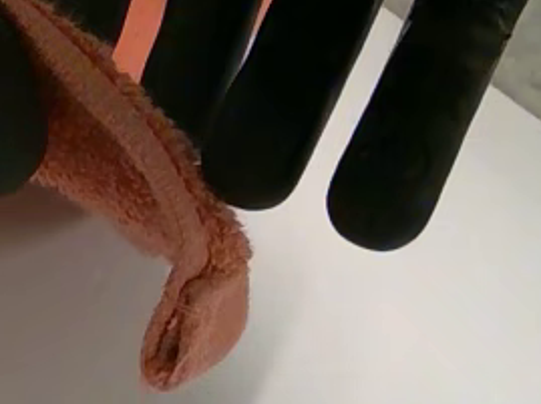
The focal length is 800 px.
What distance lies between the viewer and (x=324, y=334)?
26.9cm

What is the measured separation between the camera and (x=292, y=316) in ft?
0.874

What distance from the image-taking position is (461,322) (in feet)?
1.071

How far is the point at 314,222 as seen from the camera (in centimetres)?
32.0

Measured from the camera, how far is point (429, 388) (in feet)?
0.922

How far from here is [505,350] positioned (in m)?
0.330

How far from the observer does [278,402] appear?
0.759 feet

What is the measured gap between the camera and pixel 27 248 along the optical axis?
21.6cm
